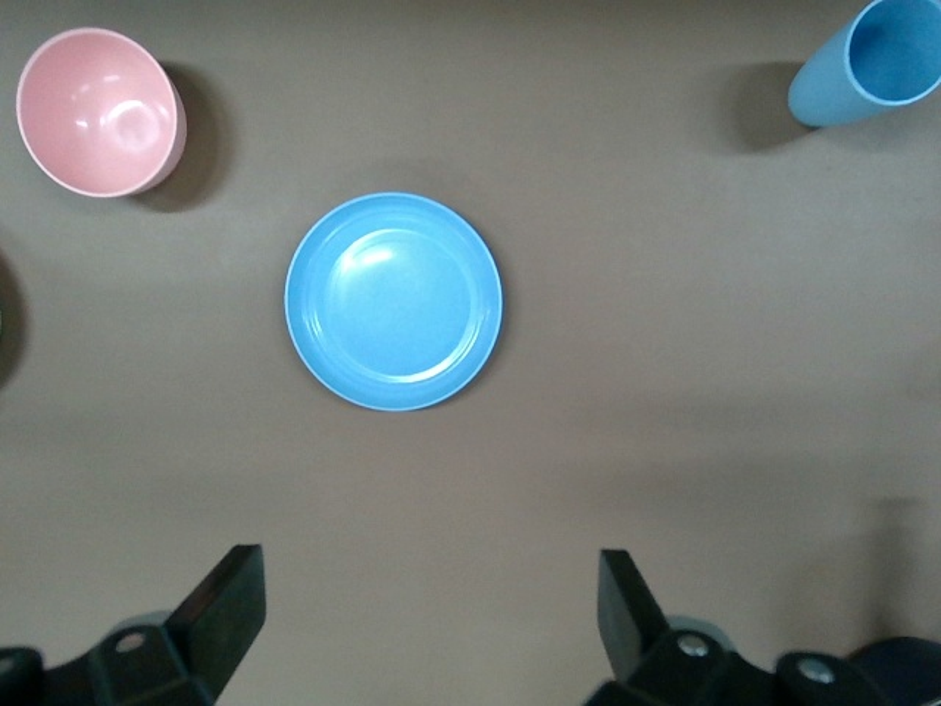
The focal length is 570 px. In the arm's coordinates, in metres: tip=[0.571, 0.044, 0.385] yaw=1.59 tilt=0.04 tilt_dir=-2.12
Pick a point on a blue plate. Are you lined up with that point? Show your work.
Blue plate: pixel (393, 300)
Going straight down, the gripper lands at: (471, 379)
Offset right in the image ≈ -0.073 m
Offset up in the image ≈ 0.075 m
Image right, in the arm's axes = (cos(yaw), sin(yaw)) = (cos(1.59), sin(1.59)) = (-0.019, 1.000)
Image up, in the arm's axes = (-sin(yaw), cos(yaw)) = (-1.000, -0.019)
Move = offset right × image right + offset up × image up = -0.073 × (-0.019, 1.000) + 0.075 × (-1.000, -0.019) = (-0.074, -0.074) m
Goal = tip + move = (0.571, 0.044) + (-0.074, -0.074) = (0.497, -0.030) m
Distance to move = √((-0.074)² + (-0.074)²) = 0.105 m
Lined up (within 0.02 m)? 0.105 ≥ 0.02, so no
